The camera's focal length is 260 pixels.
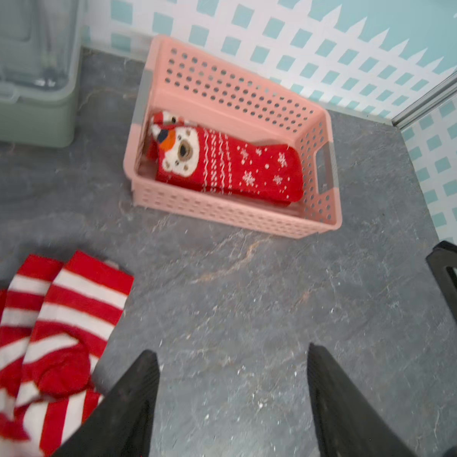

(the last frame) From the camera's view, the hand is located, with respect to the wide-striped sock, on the right.
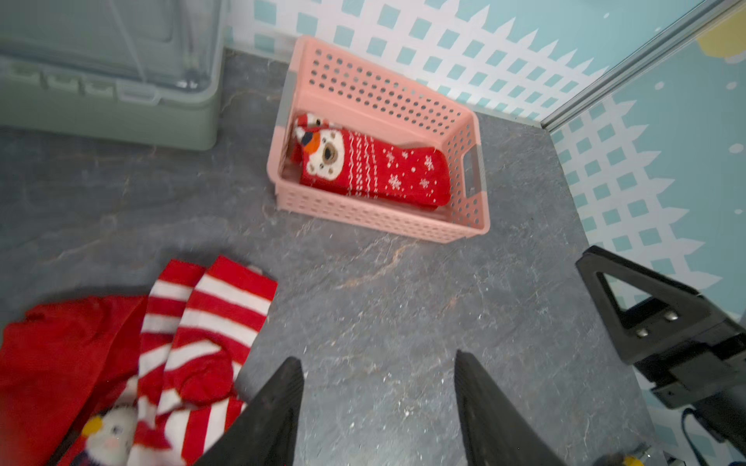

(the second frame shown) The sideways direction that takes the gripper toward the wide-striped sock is left.
